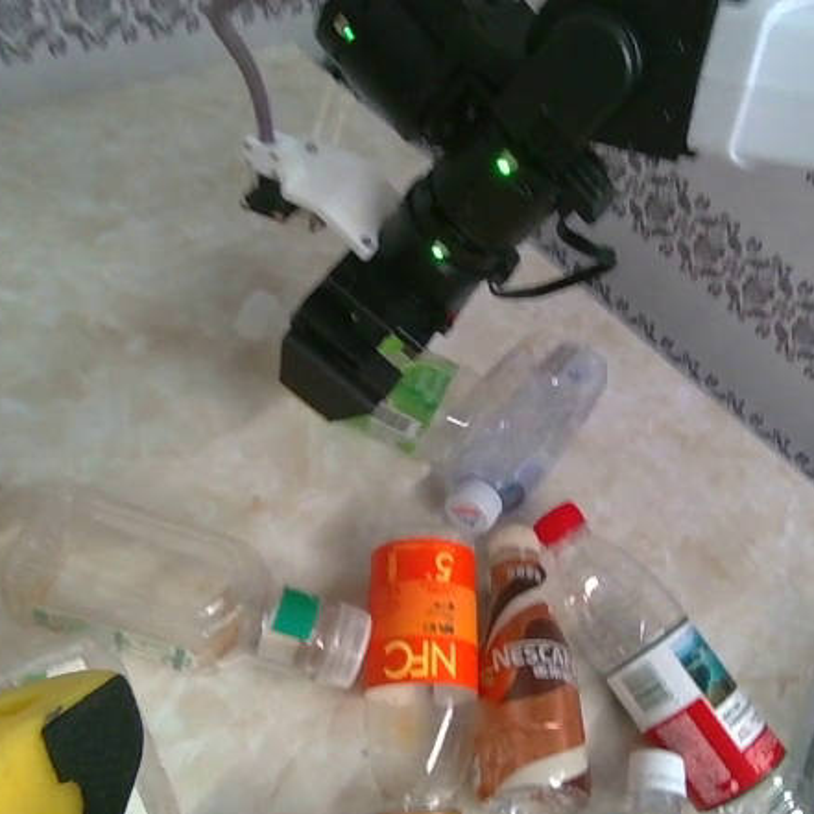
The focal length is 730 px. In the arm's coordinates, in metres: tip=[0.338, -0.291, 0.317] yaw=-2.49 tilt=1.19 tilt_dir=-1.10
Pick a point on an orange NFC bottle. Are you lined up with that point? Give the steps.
Orange NFC bottle: at (421, 637)
Where the gripper would land if lowered straight down: below the picture
Gap right in the picture ≈ 0.064 m
Gap up in the picture ≈ 0.123 m
Picture right, in the arm's axes = (cos(yaw), sin(yaw)) = (cos(-2.49), sin(-2.49)) = (-0.795, -0.606)
Picture up, in the arm's axes = (-sin(yaw), cos(yaw)) = (0.606, -0.795)
Move = gap right × picture right + gap up × picture up = 0.064 × (-0.795, -0.606) + 0.123 × (0.606, -0.795) = (0.024, -0.137) m
Target = tip + move = (0.338, -0.291) + (0.024, -0.137) = (0.362, -0.428) m
Length of the move = √(0.024² + (-0.137)²) = 0.139 m
Lined up (within 0.02 m)? 0.139 ≥ 0.02, so no
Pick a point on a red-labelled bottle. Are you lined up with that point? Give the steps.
Red-labelled bottle: at (670, 674)
Where the gripper would land if lowered straight down: below the picture
Gap right in the picture ≈ 0.211 m
Gap up in the picture ≈ 0.130 m
Picture right, in the arm's axes = (cos(yaw), sin(yaw)) = (cos(-2.49), sin(-2.49)) = (-0.795, -0.606)
Picture up, in the arm's axes = (-sin(yaw), cos(yaw)) = (0.606, -0.795)
Move = gap right × picture right + gap up × picture up = 0.211 × (-0.795, -0.606) + 0.130 × (0.606, -0.795) = (-0.089, -0.231) m
Target = tip + move = (0.338, -0.291) + (-0.089, -0.231) = (0.249, -0.522) m
Length of the move = √((-0.089)² + (-0.231)²) = 0.248 m
Lined up (within 0.02 m)? 0.248 ≥ 0.02, so no
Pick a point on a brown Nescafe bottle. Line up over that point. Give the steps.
Brown Nescafe bottle: at (538, 674)
Where the gripper would land if lowered straight down: below the picture
Gap right in the picture ≈ 0.129 m
Gap up in the picture ≈ 0.117 m
Picture right, in the arm's axes = (cos(yaw), sin(yaw)) = (cos(-2.49), sin(-2.49)) = (-0.795, -0.606)
Picture up, in the arm's axes = (-sin(yaw), cos(yaw)) = (0.606, -0.795)
Move = gap right × picture right + gap up × picture up = 0.129 × (-0.795, -0.606) + 0.117 × (0.606, -0.795) = (-0.032, -0.171) m
Target = tip + move = (0.338, -0.291) + (-0.032, -0.171) = (0.306, -0.462) m
Length of the move = √((-0.032)² + (-0.171)²) = 0.174 m
Lined up before moving (within 0.02 m)? 0.174 ≥ 0.02, so no
